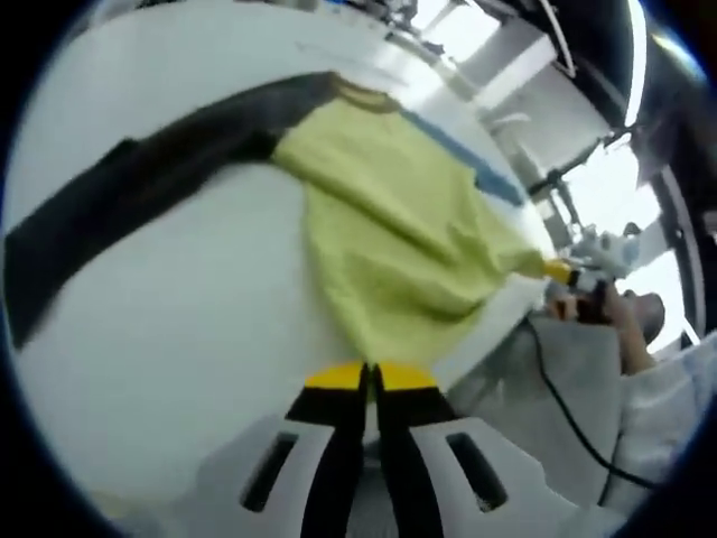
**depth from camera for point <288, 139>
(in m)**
roughly 0.172m

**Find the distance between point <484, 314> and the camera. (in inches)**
roughly 9.7in

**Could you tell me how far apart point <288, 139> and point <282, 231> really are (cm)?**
roughly 8.3cm

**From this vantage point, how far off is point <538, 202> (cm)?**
roughly 177.0cm

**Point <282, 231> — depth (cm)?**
roughly 15.6cm

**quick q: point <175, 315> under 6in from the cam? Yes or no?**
yes

